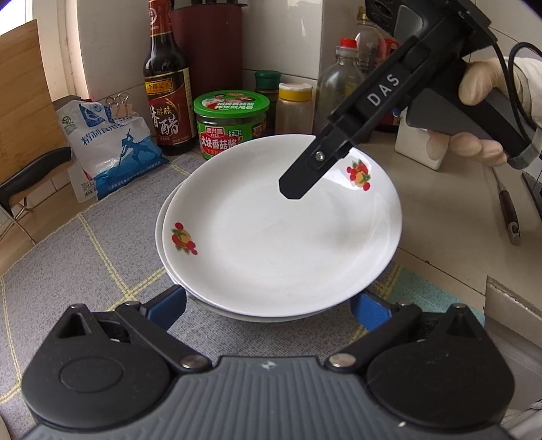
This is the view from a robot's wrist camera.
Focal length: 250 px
* **the point at [359, 306] depth (from camera):** 0.117 m
* **the point at [440, 41] depth (from camera):** 0.085 m
* **the point at [216, 220] depth (from camera):** 0.198 m
* **the point at [401, 325] depth (from camera):** 0.075 m
* **the point at [319, 144] depth (from camera):** 0.133 m
* **the point at [275, 412] depth (from camera):** 0.043 m
* **camera range to the point at [116, 113]:** 0.283 m
